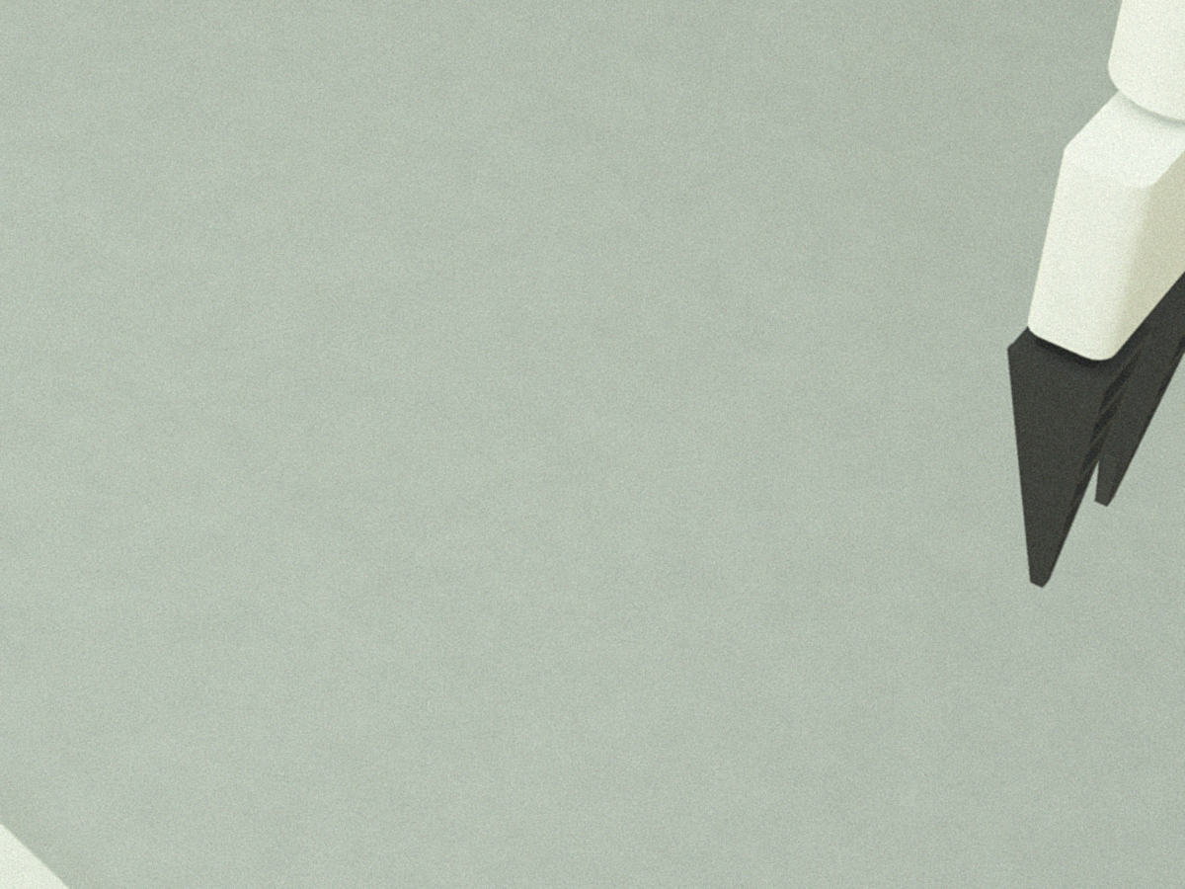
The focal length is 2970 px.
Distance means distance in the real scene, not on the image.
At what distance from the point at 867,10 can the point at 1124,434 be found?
259.9 centimetres

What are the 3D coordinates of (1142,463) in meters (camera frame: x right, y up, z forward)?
(0.536, -0.019, 2.895)

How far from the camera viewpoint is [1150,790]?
2.547 meters

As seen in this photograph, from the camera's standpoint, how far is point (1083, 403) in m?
0.825

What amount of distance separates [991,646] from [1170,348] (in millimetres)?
1783

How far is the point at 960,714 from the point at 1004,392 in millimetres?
473

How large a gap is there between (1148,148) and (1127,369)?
0.265ft

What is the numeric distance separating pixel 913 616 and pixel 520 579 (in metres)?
0.358

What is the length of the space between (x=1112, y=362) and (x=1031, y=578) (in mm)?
106

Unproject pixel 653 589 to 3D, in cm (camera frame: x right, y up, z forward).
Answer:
(5.4, -12.9, 263.5)

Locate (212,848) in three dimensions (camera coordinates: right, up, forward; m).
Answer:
(-0.297, -0.315, 2.318)

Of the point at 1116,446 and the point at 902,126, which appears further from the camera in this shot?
the point at 902,126

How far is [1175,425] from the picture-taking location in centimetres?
295.2

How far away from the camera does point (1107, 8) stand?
356.5cm

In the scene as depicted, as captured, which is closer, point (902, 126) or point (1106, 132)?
point (1106, 132)

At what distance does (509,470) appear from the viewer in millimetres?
2724

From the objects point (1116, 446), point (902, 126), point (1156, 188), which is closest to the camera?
point (1156, 188)

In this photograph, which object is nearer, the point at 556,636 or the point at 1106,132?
the point at 1106,132

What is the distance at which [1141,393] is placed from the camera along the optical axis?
908 millimetres

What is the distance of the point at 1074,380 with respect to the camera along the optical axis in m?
0.819

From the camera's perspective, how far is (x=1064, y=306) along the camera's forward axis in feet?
2.660

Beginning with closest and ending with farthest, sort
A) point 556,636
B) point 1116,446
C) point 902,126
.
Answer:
1. point 1116,446
2. point 556,636
3. point 902,126

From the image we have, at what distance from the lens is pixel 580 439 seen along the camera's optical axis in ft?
9.109
